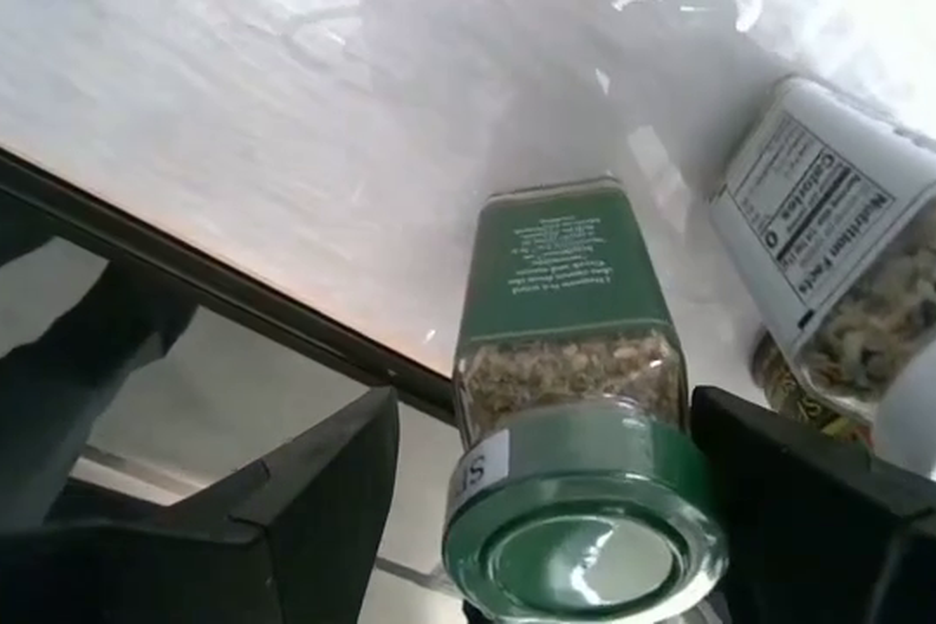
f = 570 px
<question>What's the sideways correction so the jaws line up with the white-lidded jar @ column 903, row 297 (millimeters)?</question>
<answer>51 right</answer>
